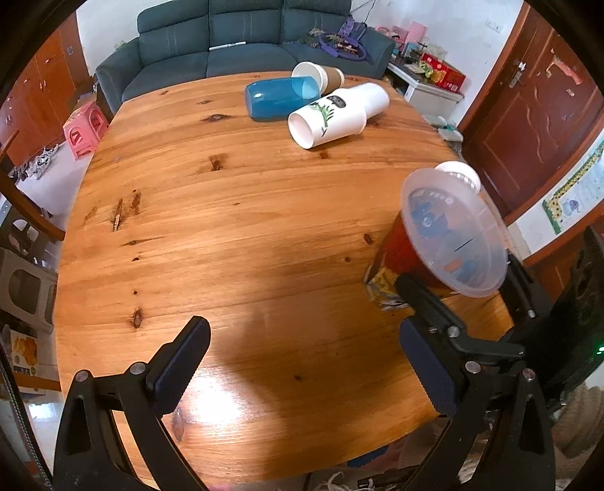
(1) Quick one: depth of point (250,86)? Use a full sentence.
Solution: The camera sees point (250,86) at a depth of 25.4 cm.
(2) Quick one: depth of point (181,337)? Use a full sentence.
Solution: The camera sees point (181,337) at a depth of 8.4 cm.
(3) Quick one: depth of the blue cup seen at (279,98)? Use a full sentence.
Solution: The camera sees the blue cup seen at (279,98) at a depth of 26.6 cm.
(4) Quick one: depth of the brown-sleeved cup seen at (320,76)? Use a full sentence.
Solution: The camera sees the brown-sleeved cup seen at (320,76) at a depth of 29.4 cm.
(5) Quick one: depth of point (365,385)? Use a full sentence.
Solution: The camera sees point (365,385) at a depth of 16.8 cm.
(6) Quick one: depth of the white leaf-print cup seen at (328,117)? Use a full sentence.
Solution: The camera sees the white leaf-print cup seen at (328,117) at a depth of 23.8 cm.
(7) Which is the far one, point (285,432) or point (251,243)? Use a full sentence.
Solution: Comparing how far point (285,432) and point (251,243) are from the camera, the farther is point (251,243).
